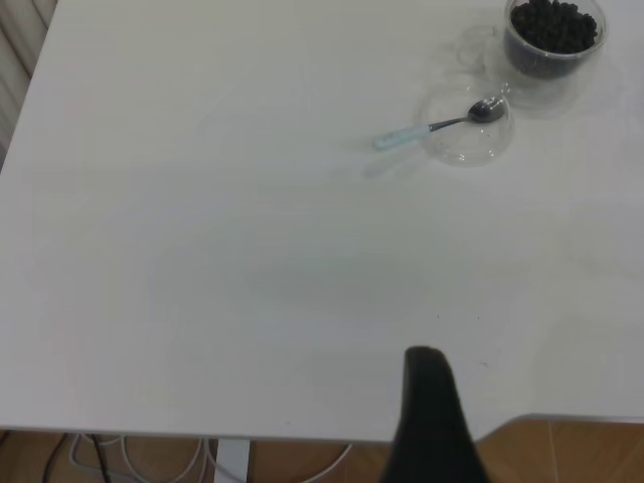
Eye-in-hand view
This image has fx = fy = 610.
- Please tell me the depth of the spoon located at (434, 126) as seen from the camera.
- Approximately 22.0 inches.
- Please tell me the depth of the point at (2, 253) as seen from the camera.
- Approximately 19.8 inches.
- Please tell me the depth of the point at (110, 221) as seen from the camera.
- Approximately 20.3 inches.
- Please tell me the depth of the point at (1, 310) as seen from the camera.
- Approximately 19.0 inches.
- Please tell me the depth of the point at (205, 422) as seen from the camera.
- Approximately 17.6 inches.
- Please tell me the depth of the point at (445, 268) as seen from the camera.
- Approximately 19.7 inches.
